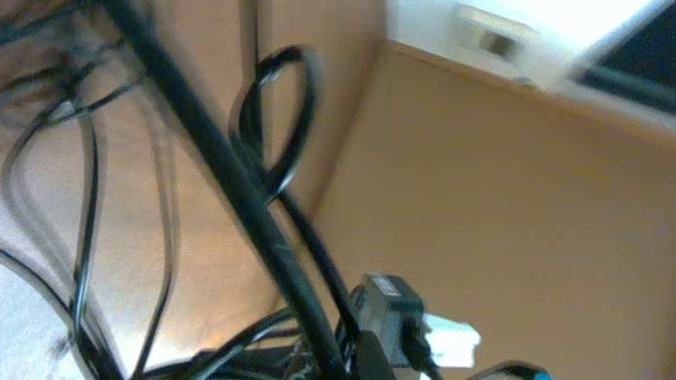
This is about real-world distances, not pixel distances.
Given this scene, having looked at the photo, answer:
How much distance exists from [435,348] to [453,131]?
2.516ft

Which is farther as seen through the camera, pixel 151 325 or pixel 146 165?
pixel 151 325

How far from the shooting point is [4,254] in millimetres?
226

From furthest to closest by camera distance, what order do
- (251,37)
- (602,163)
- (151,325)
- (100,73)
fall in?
(602,163), (151,325), (251,37), (100,73)

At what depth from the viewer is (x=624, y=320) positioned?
84.1 centimetres

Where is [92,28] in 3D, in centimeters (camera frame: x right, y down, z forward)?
(-12.4, -8.1, 22.5)

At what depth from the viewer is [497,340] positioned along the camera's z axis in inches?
34.13

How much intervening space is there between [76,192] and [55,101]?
5.9cm

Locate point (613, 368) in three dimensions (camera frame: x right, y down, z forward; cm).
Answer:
(54.1, 35.1, 83.0)

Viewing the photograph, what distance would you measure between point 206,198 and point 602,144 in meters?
0.835

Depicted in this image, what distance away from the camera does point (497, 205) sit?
90.7cm

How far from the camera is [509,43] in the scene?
809 millimetres

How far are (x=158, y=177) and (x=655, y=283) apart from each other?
94.3cm

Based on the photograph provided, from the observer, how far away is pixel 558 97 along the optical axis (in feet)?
3.029

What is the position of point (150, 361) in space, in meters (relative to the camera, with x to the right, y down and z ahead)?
(-0.190, 0.174, 0.443)

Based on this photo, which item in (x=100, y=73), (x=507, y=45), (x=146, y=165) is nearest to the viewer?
(x=100, y=73)

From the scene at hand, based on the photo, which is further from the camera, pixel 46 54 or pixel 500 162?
pixel 500 162

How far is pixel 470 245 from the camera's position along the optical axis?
90.3cm

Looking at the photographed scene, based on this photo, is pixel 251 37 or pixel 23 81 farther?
pixel 251 37

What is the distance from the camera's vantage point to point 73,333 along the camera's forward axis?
305 mm

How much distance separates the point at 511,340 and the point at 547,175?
347 mm

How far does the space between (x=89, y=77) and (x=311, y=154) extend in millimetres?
498

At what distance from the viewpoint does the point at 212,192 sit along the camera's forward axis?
0.427 metres
